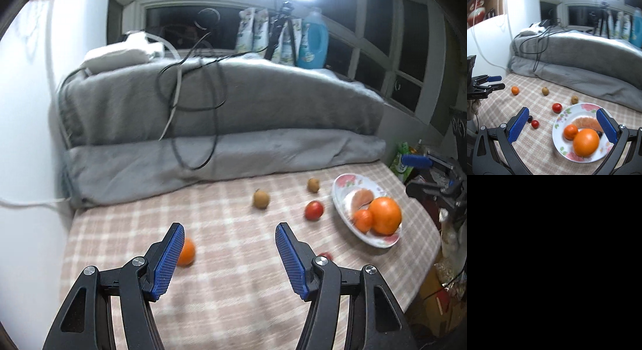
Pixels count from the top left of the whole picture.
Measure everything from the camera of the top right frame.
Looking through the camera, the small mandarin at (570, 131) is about 7.1 inches away.
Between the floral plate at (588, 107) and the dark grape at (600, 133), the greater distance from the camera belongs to the floral plate.
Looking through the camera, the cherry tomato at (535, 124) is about 9.0 inches away.
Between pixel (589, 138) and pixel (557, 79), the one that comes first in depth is pixel (589, 138).
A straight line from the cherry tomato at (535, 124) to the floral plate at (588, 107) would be 6.7 inches long.
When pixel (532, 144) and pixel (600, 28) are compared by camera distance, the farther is pixel (600, 28).
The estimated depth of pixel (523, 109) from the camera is 4.1 inches.
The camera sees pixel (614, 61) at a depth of 8.6 inches.
